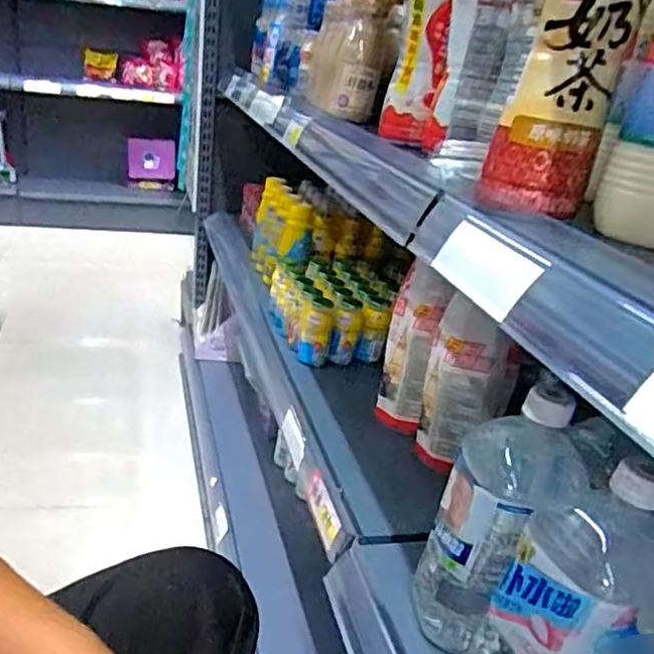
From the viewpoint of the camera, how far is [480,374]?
65.3 cm

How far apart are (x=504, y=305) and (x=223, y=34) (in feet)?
4.195

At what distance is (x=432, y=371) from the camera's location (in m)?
0.702

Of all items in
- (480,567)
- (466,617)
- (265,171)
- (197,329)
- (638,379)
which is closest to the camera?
(638,379)

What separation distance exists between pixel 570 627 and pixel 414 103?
19.47 inches

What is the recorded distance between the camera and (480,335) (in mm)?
647

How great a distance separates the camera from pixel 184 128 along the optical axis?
168.2cm

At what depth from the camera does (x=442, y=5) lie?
0.631 meters

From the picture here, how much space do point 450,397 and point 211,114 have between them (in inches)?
44.05

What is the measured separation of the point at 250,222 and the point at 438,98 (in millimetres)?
915

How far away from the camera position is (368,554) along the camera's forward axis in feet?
1.932

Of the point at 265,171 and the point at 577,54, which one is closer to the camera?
the point at 577,54

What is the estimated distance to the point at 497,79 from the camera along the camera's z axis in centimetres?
60.3

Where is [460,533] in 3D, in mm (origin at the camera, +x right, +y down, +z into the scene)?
(96, 155, 464)

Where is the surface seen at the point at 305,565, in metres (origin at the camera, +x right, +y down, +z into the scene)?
(-0.039, 0.406, 1.024)

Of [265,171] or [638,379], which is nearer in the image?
[638,379]

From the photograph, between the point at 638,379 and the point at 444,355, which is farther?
the point at 444,355

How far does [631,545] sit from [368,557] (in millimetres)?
266

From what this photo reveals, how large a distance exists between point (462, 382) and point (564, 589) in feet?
1.032

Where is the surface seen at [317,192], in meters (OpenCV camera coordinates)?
(-0.026, -0.238, 1.219)

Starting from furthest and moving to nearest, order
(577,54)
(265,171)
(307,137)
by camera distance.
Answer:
(265,171)
(307,137)
(577,54)

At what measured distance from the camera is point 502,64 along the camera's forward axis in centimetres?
59.2

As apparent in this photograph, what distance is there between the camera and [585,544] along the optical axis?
39.7cm
